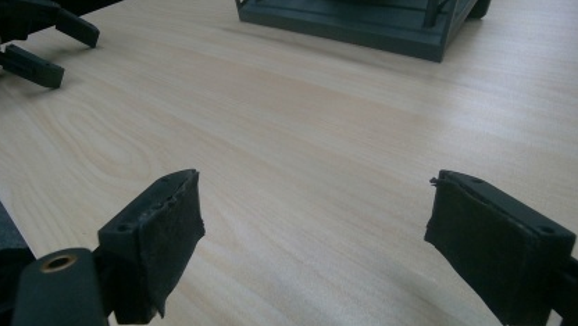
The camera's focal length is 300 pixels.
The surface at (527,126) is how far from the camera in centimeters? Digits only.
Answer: 16.7
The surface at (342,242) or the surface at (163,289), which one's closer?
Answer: surface at (163,289)
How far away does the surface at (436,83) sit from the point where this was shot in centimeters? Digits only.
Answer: 20.7
